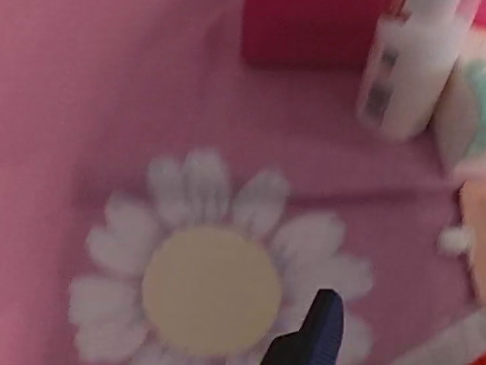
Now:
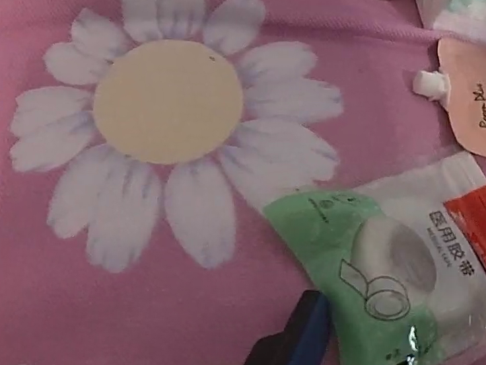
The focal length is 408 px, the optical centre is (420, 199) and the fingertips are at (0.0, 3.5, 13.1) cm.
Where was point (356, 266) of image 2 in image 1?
out of view
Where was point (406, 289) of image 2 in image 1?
out of view
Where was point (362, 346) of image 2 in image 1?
out of view
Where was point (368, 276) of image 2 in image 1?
out of view
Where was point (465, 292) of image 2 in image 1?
out of view
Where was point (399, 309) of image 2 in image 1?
out of view
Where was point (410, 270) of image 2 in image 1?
out of view
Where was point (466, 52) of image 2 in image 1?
out of view
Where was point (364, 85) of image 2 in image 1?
[391, 253]
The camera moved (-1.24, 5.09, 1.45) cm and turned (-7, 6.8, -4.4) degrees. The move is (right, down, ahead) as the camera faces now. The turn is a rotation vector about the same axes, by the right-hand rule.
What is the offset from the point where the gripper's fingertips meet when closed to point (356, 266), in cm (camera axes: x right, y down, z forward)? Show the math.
Same point in image 1: out of view, so can't triangulate
Depth by eye: about 12.5 cm
Right of the camera = (x - centre x) * depth / focal length = (356 - 420) * 12.5 / 408 = -2.0 cm
Down from the camera = (y - centre y) * depth / focal length = (266 - 199) * 12.5 / 408 = 2.1 cm
From the fingertips = (right, down, depth) - fingertips = (-2.0, 2.1, 12.5) - (0.0, 3.5, 13.1) = (-2.0, -1.4, -0.6) cm
If I closed now, would that point be between the fingertips? maybe
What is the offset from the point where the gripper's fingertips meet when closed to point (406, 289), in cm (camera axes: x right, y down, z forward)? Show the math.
Same point in image 1: out of view, so can't triangulate
Depth by eye: about 12.7 cm
Right of the camera = (x - centre x) * depth / focal length = (406 - 420) * 12.7 / 408 = -0.4 cm
Down from the camera = (y - centre y) * depth / focal length = (289 - 199) * 12.7 / 408 = 2.8 cm
From the fingertips = (right, down, depth) - fingertips = (-0.4, 2.8, 12.7) - (0.0, 3.5, 13.1) = (-0.4, -0.7, -0.4) cm
If I closed now, would that point be between the fingertips? yes
